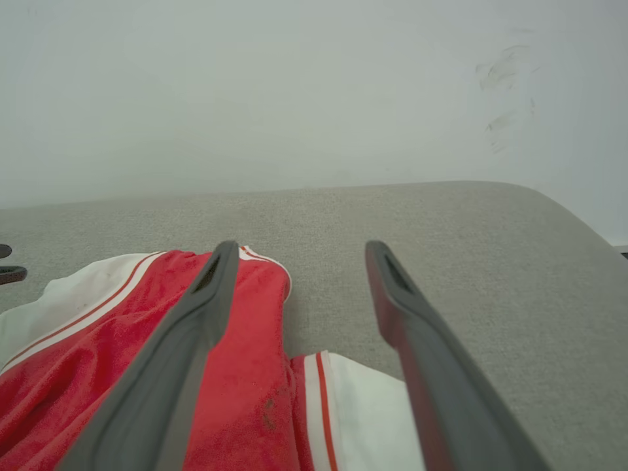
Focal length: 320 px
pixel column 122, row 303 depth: 10.2 inches
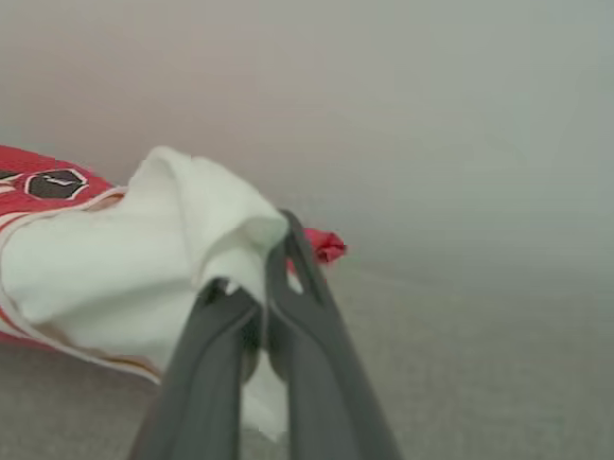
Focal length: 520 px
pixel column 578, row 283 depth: 17.7 inches
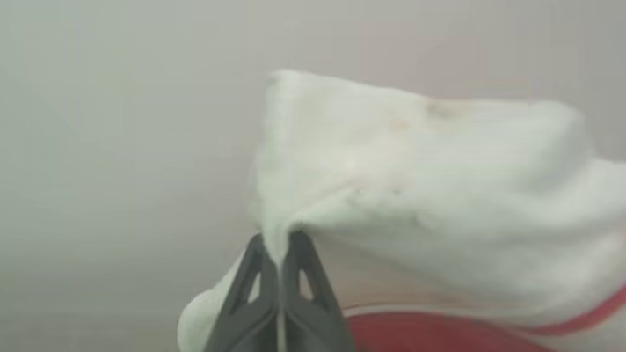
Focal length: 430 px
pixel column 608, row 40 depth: 13.1 inches
